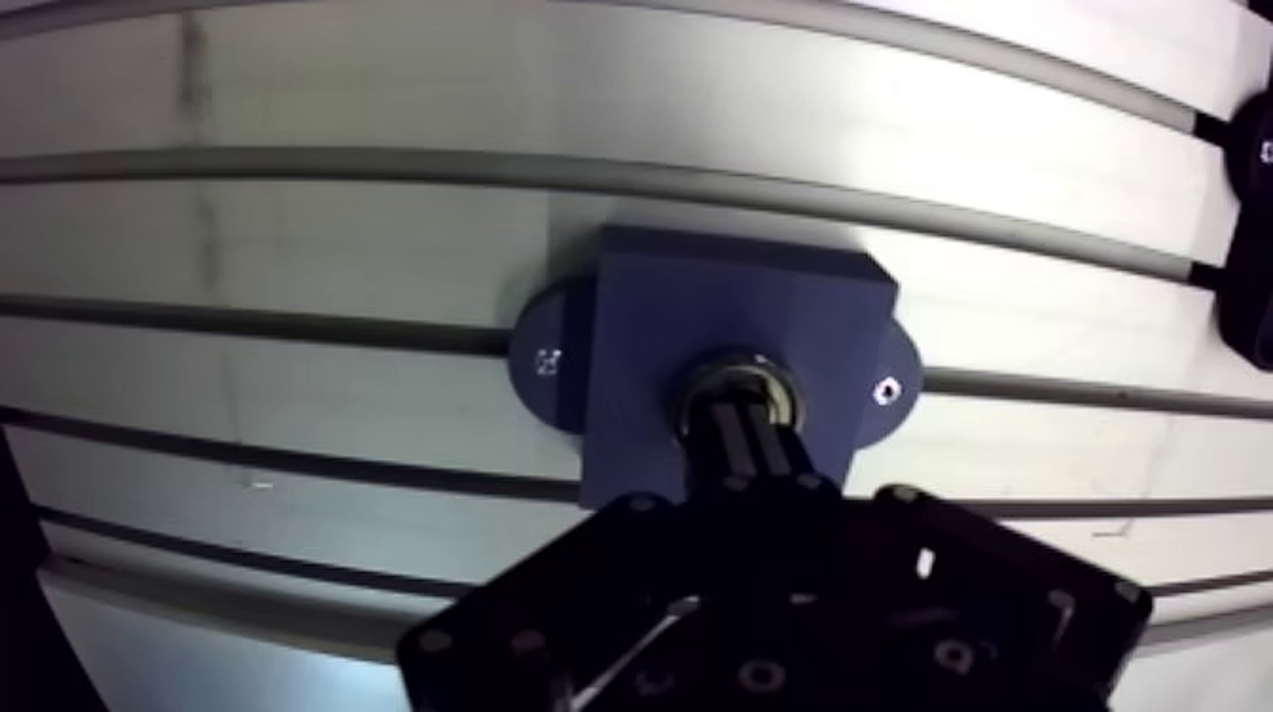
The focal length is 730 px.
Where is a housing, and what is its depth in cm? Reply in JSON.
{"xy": [739, 294], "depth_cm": 17.2}
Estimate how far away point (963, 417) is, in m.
0.216
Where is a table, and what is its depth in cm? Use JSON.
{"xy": [379, 116], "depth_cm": 17.6}
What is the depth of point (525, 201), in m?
0.187
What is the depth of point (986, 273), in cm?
19.4
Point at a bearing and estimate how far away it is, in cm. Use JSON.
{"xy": [743, 360], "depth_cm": 17.7}
